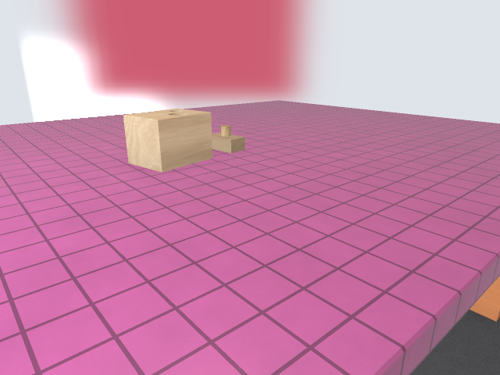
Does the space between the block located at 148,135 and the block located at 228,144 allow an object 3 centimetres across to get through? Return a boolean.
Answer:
True
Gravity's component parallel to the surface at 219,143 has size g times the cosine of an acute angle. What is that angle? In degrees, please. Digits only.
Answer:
0
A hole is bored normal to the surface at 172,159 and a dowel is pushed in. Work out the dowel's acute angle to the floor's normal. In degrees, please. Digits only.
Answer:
90
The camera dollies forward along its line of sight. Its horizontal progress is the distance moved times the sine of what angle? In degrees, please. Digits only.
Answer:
71
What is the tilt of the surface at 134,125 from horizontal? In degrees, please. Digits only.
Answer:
90
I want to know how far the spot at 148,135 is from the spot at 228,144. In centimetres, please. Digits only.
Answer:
15
